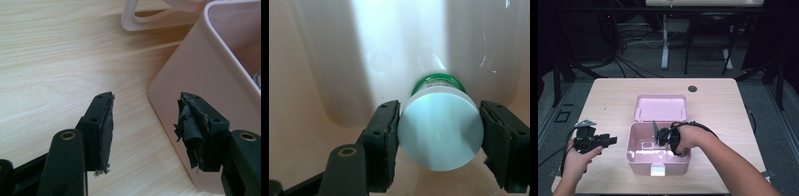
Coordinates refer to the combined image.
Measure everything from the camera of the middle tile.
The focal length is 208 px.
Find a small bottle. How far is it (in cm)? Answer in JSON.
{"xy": [441, 132], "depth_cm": 8.7}
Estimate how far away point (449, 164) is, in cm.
9.0
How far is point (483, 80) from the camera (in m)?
0.15
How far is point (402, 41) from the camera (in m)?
0.13
